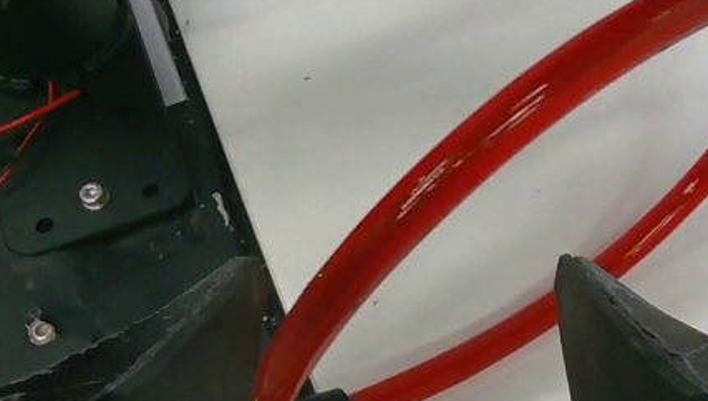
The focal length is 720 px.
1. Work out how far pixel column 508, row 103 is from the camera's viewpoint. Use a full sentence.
Relative to the camera, pixel column 508, row 103 sits at a depth of 0.138 meters.
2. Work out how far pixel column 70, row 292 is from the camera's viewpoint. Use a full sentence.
Relative to the camera, pixel column 70, row 292 sits at a depth of 0.274 meters.
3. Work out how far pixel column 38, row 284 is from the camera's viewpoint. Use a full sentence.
Relative to the camera, pixel column 38, row 284 sits at a depth of 0.275 meters.
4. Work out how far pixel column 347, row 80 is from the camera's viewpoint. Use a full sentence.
Relative to the camera, pixel column 347, row 80 sits at a depth of 0.325 meters.
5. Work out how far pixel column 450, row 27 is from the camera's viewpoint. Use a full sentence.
Relative to the camera, pixel column 450, row 27 sits at a depth of 0.338 meters.
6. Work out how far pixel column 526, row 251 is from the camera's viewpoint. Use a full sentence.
Relative to the camera, pixel column 526, row 251 sits at a depth of 0.289 meters.
